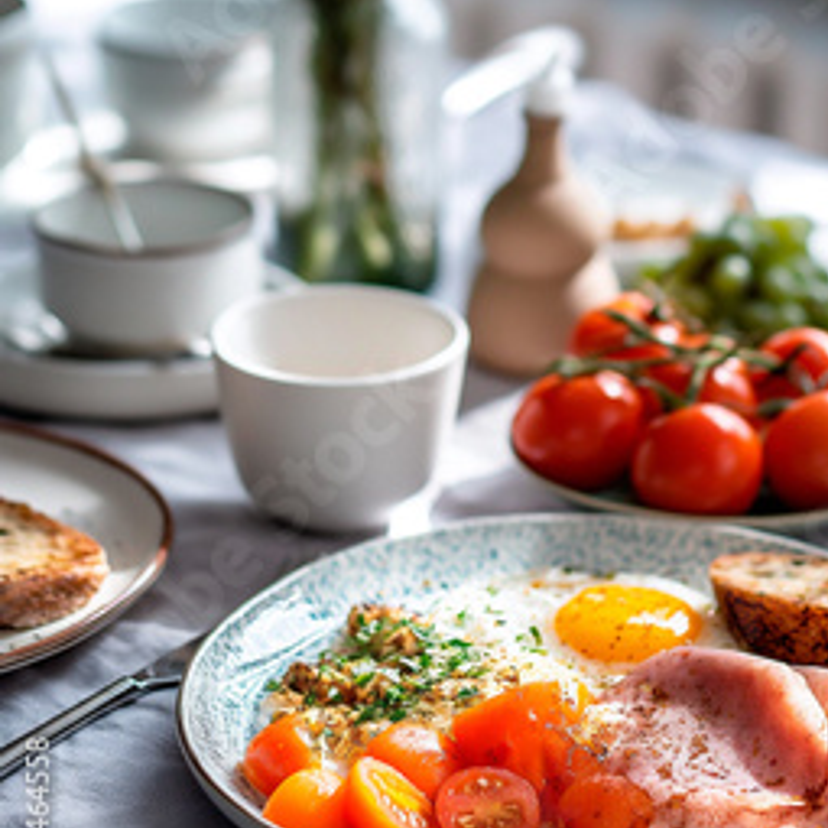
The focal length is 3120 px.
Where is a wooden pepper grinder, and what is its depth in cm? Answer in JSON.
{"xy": [540, 245], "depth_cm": 135.0}
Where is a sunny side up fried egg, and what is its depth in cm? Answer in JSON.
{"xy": [579, 625], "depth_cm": 110.6}
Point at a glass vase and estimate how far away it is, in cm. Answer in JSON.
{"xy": [362, 99], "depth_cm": 138.1}
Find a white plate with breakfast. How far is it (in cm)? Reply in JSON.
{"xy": [615, 728], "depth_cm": 102.4}
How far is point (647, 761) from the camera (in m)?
1.010
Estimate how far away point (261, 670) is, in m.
1.085
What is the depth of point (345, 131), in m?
1.383
